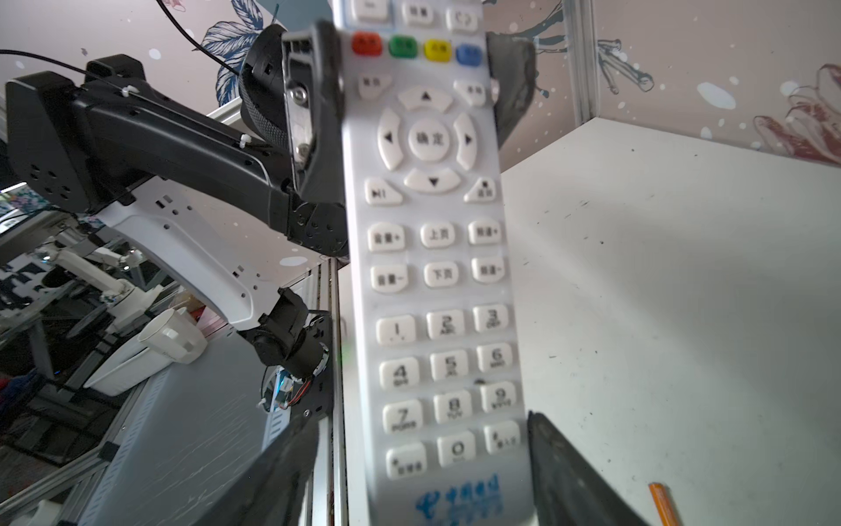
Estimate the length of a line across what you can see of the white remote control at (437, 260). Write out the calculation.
Real size ≈ 4.6 cm
Edges: (352, 269), (507, 254)
Apparent size = √((507 − 352)² + (269 − 254)²) = 156 px
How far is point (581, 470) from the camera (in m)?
0.069
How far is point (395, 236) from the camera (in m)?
0.082
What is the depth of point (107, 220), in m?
0.287
